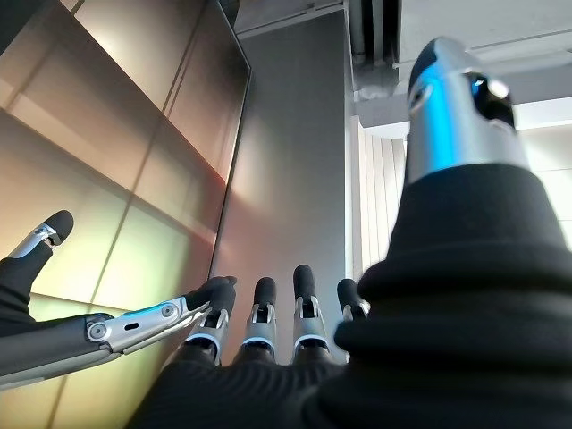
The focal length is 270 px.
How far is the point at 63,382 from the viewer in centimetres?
85.5

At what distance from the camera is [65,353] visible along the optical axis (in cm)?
12.5

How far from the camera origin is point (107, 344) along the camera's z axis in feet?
0.435

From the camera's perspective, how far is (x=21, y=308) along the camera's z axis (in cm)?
15.6

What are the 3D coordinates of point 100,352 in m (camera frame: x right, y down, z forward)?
(-0.087, 0.063, 0.131)

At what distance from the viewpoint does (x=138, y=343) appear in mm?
142

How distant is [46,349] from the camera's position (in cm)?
12.3

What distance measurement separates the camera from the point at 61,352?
0.408 feet

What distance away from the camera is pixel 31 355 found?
12.0cm

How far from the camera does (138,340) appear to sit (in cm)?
14.0

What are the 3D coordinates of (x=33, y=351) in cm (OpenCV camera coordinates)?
(-11.1, 5.8, 12.1)
